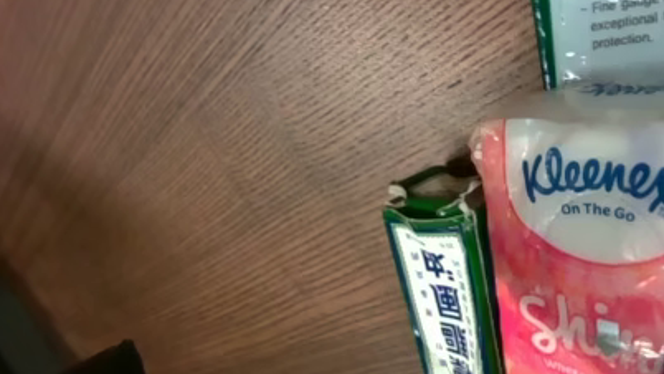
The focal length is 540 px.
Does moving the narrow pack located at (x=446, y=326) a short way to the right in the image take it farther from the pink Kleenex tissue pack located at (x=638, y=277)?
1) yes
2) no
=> 2)
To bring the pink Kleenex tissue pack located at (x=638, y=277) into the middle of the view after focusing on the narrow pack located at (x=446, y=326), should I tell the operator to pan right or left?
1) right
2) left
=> 1)
